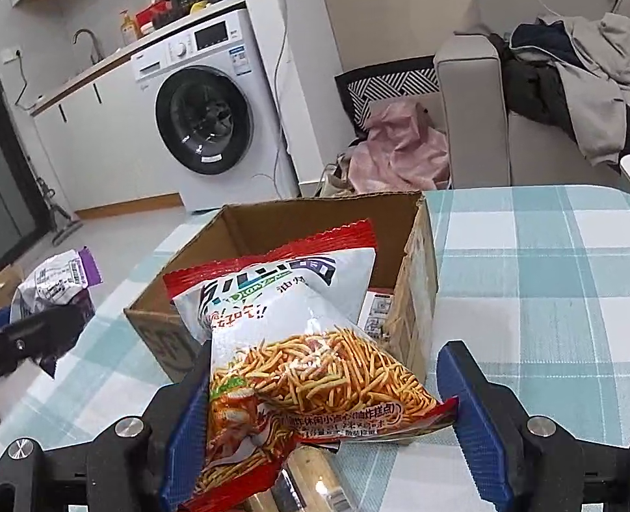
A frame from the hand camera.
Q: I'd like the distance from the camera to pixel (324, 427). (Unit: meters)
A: 0.105 meters.
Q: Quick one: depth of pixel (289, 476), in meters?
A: 0.236 meters.
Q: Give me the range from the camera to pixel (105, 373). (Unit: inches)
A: 15.6 inches.
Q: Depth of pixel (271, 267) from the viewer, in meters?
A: 0.138 meters.
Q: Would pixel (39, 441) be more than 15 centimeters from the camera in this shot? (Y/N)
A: Y.
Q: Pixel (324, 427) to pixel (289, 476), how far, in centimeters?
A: 16.5 centimeters.
